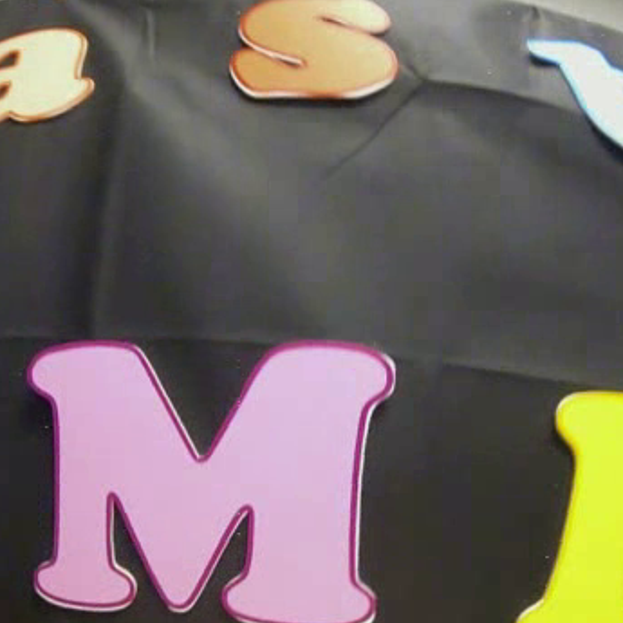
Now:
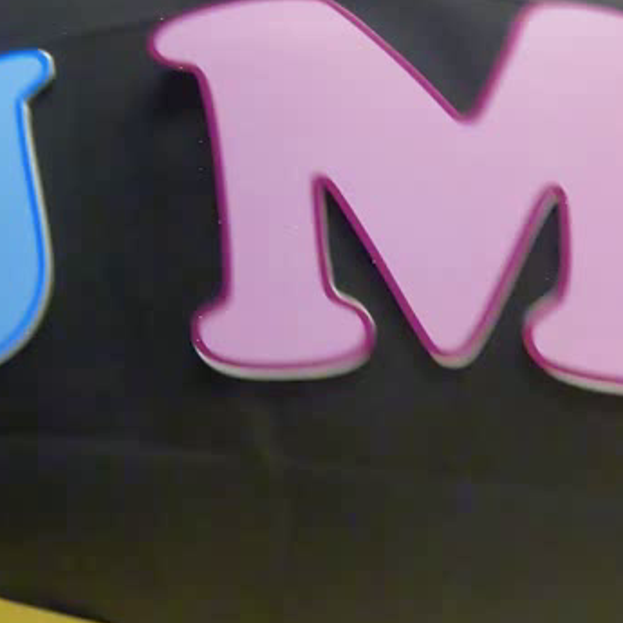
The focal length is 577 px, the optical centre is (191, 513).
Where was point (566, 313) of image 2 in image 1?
[246, 585]
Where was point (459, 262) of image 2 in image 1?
[185, 555]
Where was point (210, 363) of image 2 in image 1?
[42, 596]
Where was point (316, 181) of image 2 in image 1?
[110, 495]
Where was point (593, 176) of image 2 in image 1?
[274, 495]
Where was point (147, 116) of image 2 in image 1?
[22, 431]
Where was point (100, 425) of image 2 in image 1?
out of view
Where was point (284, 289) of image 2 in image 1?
[86, 559]
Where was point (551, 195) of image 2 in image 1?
[245, 511]
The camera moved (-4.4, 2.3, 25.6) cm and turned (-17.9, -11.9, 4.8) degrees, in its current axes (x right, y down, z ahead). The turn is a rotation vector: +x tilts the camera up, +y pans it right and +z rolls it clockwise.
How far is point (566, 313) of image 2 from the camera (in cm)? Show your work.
In image 1: (246, 585)
Lens distortion: too large to triangulate
Estimated depth ~ 25.4 cm
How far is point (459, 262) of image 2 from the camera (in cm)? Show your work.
In image 1: (185, 555)
Lens distortion: too large to triangulate
Estimated depth ~ 26.5 cm
